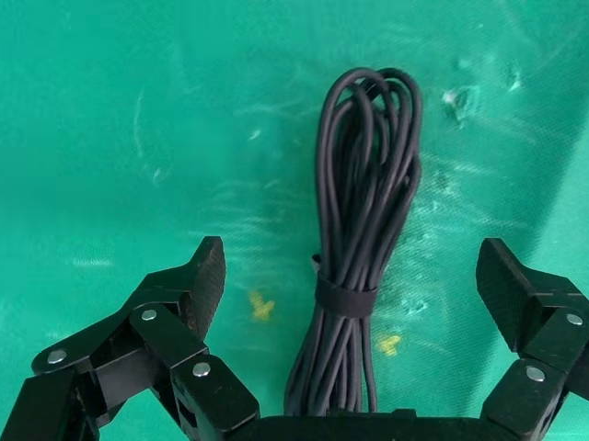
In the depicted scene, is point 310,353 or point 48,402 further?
point 310,353

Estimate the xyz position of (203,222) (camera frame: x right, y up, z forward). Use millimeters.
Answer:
(-41, -1, 189)

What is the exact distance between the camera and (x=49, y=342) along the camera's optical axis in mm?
211

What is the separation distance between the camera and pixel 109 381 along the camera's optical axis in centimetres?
10.1

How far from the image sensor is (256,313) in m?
0.195

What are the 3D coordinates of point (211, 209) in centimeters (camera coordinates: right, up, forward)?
(-3.8, 0.5, 18.7)

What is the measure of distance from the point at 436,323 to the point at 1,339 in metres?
0.218

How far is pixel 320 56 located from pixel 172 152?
0.077 meters

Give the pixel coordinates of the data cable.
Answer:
(361,239)

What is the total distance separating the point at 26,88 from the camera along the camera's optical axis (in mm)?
187

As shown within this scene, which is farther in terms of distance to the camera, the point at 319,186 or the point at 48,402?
the point at 319,186

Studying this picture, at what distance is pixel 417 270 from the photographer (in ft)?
0.593

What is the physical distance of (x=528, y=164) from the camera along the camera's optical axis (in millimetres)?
165

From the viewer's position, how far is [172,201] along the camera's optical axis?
188mm

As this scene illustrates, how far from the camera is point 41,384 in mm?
88

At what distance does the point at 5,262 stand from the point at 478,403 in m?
0.243

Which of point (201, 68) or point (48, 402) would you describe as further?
point (201, 68)

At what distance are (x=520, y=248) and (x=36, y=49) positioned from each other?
0.231m
